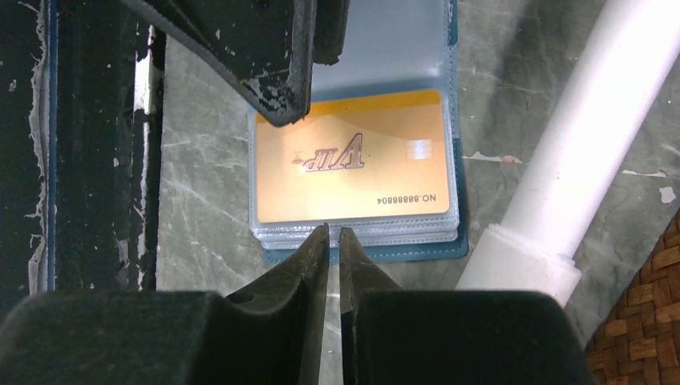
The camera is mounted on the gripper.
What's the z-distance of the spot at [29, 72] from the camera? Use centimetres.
19.9 centimetres.
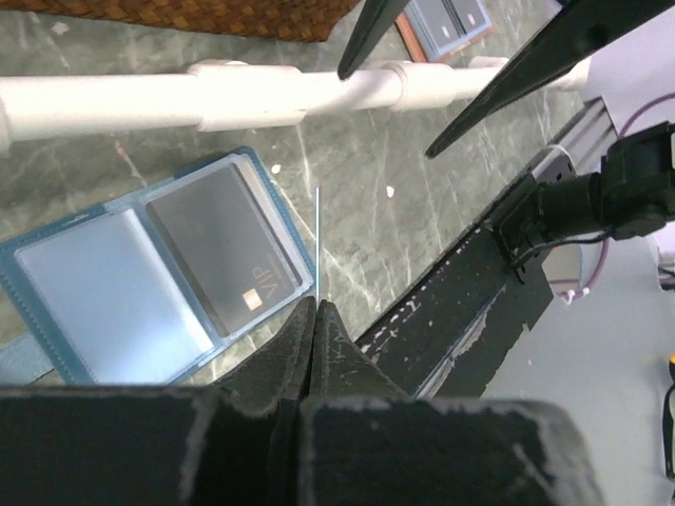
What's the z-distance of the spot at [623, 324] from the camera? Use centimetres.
60.4 centimetres.
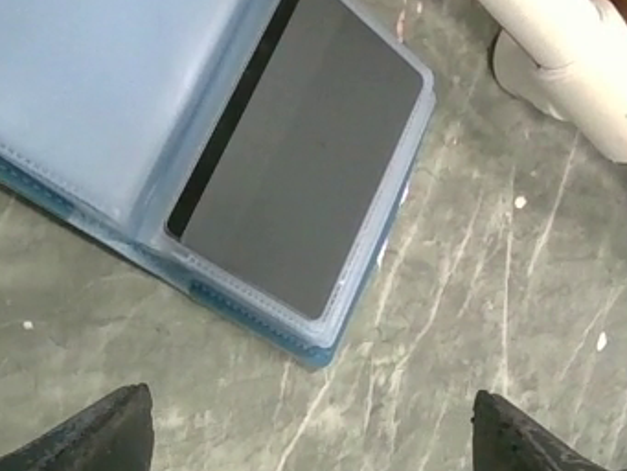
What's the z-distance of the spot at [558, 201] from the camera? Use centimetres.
35.9 centimetres.
